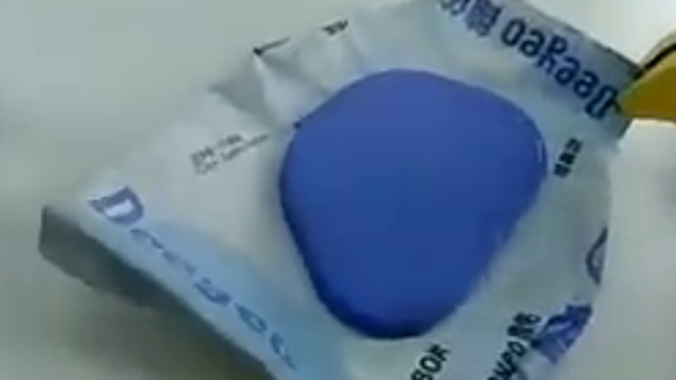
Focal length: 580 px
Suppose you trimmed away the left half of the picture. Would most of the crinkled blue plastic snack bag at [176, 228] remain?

no

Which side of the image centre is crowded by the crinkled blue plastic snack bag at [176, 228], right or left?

left

